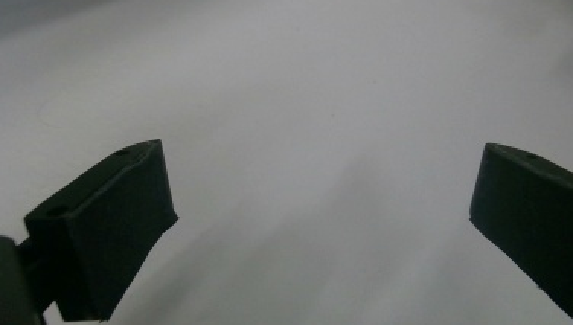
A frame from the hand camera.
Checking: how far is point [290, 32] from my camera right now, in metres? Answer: 0.196
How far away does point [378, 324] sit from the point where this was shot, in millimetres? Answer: 117
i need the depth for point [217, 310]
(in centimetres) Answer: 11.3
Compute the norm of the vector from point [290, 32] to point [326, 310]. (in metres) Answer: 0.152
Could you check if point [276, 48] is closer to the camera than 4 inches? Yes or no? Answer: no
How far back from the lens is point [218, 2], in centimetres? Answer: 20.2
